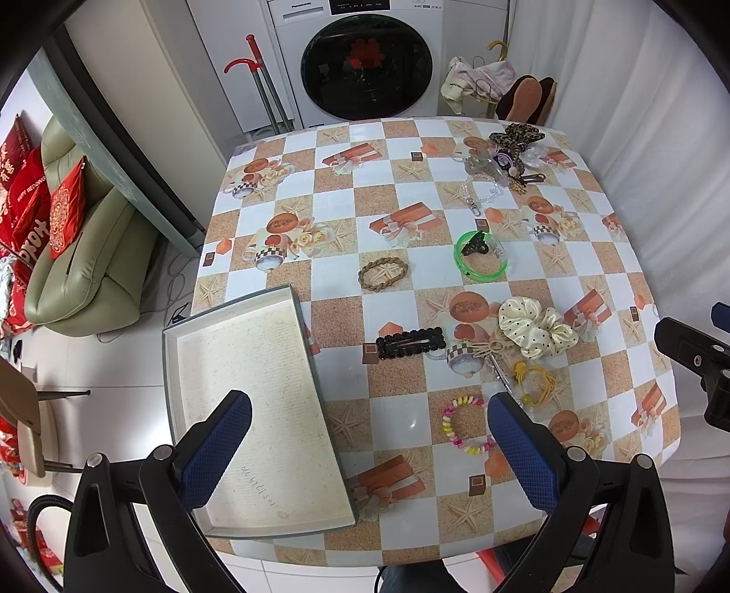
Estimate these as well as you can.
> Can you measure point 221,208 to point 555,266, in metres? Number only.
0.568
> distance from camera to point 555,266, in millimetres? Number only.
350
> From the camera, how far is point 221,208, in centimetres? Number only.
43.8
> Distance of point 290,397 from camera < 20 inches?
yes
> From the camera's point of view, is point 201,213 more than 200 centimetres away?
no
